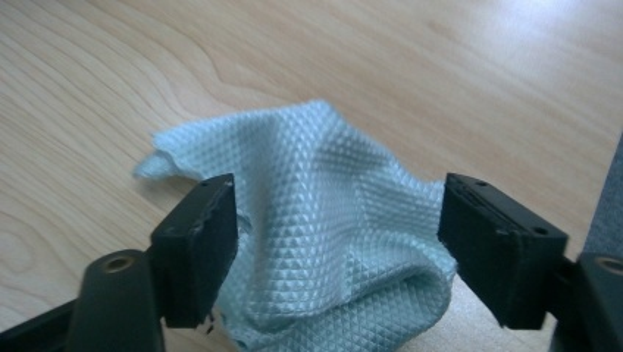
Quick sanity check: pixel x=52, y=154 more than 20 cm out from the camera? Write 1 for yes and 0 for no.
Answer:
0
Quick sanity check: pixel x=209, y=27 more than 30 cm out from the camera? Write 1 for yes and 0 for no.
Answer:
0
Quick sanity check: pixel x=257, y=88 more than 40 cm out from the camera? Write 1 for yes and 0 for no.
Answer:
0
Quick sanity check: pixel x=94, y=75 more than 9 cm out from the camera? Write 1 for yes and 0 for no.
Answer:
1
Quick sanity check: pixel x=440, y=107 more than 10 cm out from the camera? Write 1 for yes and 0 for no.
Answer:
1
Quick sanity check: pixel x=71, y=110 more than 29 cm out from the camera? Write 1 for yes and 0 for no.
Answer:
0
